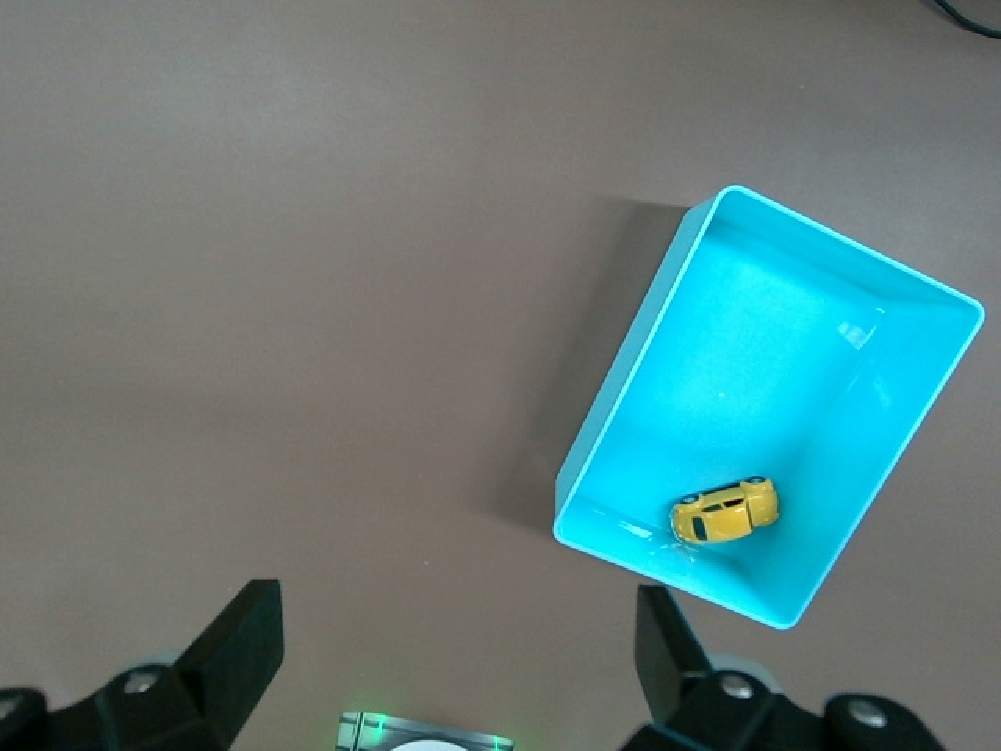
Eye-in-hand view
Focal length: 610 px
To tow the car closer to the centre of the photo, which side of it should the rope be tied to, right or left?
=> left
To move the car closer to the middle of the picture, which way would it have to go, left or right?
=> left
